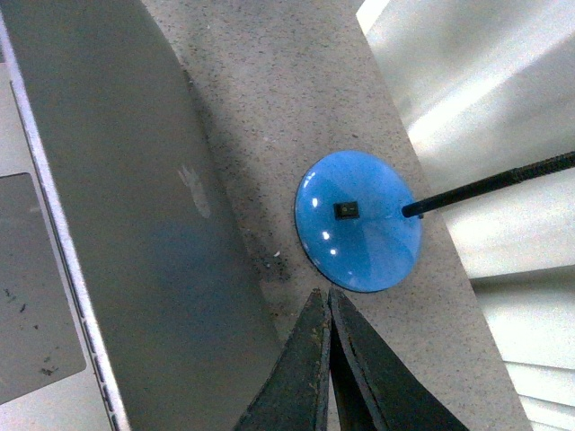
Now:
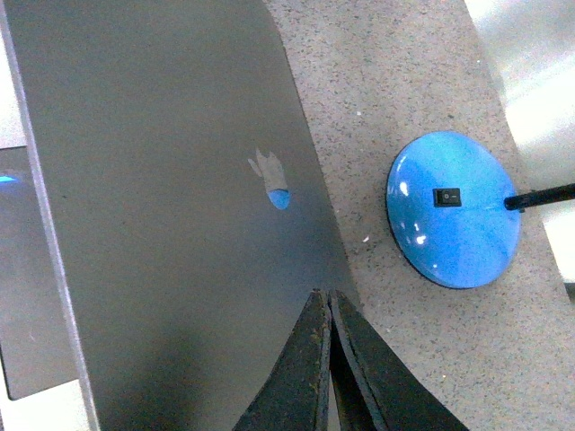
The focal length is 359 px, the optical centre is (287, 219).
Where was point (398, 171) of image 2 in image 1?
[305, 189]
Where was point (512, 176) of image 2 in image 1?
[415, 186]
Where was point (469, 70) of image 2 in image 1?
[370, 94]
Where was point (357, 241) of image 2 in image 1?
[268, 257]
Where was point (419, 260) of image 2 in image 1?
[330, 269]
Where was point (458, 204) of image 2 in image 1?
[356, 215]
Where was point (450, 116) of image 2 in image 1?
[354, 136]
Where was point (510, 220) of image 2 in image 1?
[410, 226]
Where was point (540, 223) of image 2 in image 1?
[444, 226]
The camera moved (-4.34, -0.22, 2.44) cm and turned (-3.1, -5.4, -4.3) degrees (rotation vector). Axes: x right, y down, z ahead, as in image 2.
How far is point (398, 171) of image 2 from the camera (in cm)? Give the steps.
Same point in image 1: (305, 189)
Lens distortion: small
Without the rotation = (305, 189) rotated by (3.1, 5.4, 4.3) degrees = (342, 172)
Disparity in x = 342 - 398 = -56 px
Pixels from centre = 342 - 287 = 55 px
Depth = (focal length * move right - pixels from centre * move ahead) / disparity = (359 * (-4.34) - 55 * 2.44) / (-56) = (-1558.06 - 134.2) / (-56) = -1692.26 / (-56) = 30.2 cm
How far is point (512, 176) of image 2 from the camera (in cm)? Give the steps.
Same point in image 1: (415, 186)
Lens distortion: small
Without the rotation = (415, 186) rotated by (3.1, 5.4, 4.3) degrees = (458, 176)
Disparity in x = 458 - 512 = -54 px
Pixels from centre = 458 - 287 = 171 px
Depth = (focal length * move right - pixels from centre * move ahead) / disparity = (359 * (-4.34) - 171 * 2.44) / (-54) = (-1558.06 - 417.24) / (-54) = -1975.3 / (-54) = 36.6 cm
